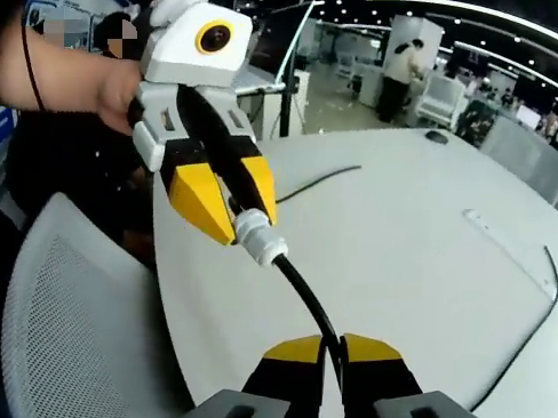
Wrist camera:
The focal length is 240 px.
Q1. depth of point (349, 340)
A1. 9.1 centimeters

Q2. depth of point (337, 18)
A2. 426.0 centimeters

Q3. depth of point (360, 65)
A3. 360.7 centimeters

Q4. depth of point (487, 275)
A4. 28.4 centimeters

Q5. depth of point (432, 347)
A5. 21.0 centimeters

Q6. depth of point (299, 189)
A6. 46.0 centimeters

